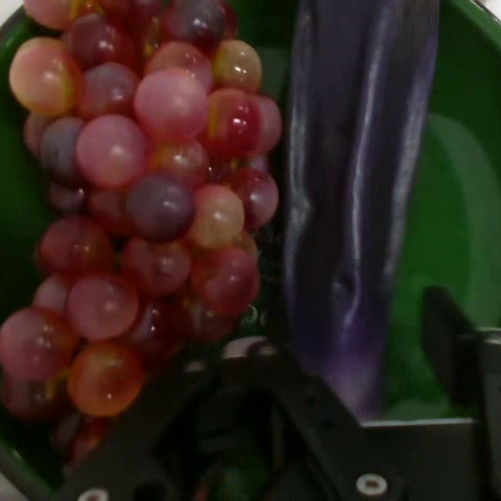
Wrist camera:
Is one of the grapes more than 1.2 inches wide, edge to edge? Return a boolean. False
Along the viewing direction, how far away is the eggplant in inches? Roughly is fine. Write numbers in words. Seven inches.
